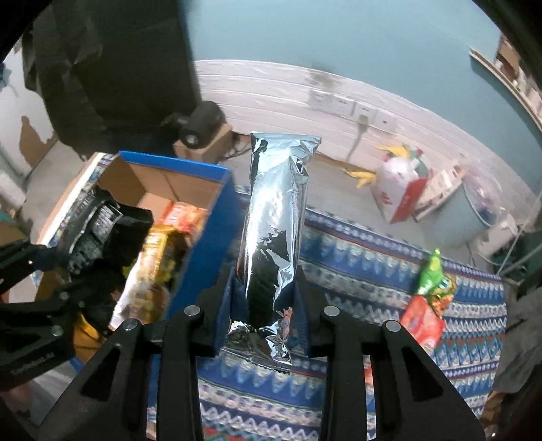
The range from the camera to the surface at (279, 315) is 10.2 centimeters.
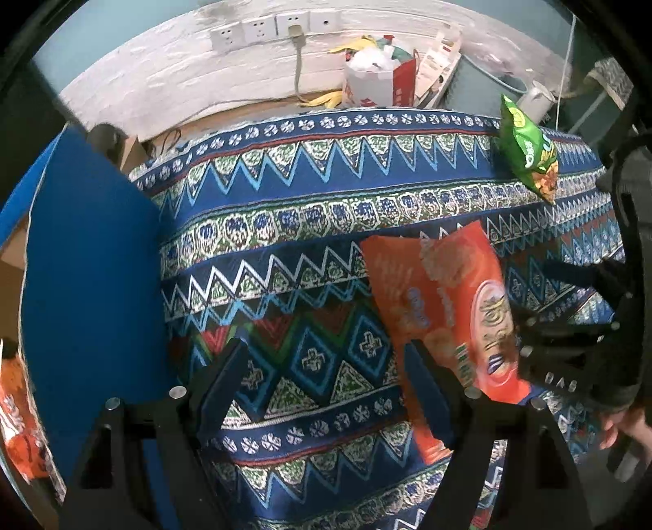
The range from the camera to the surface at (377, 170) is 17.5 centimeters.
